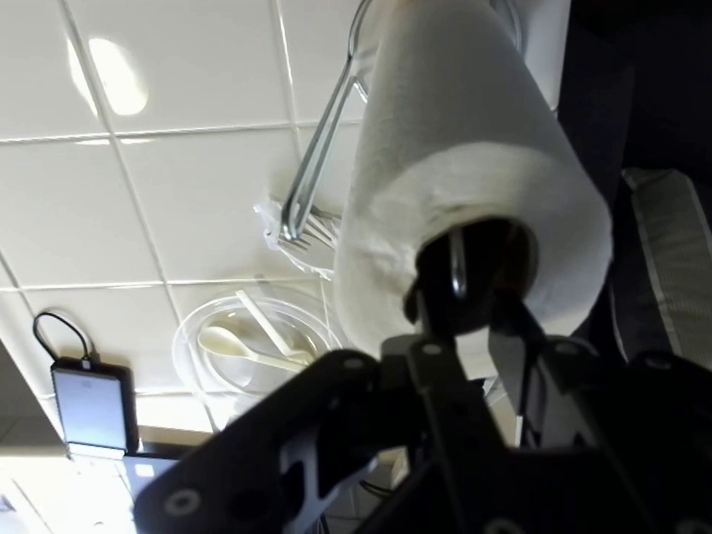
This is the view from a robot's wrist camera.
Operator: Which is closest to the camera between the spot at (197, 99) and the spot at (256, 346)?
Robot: spot at (197, 99)
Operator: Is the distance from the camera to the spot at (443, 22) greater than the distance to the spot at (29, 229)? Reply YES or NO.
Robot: NO
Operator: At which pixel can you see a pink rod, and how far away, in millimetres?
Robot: not visible
